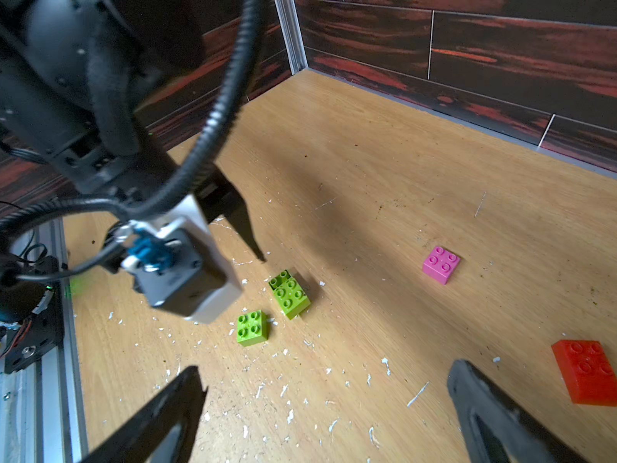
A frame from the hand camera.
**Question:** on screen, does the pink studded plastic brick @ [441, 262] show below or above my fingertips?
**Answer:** above

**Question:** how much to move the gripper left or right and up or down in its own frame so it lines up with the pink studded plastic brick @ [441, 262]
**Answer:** right 14.6 centimetres, down 8.8 centimetres

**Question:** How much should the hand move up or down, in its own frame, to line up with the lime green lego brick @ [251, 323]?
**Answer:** down 15.4 centimetres

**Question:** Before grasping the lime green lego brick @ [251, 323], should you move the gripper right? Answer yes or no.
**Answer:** no

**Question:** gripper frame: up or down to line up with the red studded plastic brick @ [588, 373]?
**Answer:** down

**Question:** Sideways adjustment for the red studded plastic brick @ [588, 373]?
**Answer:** right 23.5 centimetres

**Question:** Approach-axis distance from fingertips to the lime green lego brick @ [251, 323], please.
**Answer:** ~17.6 centimetres

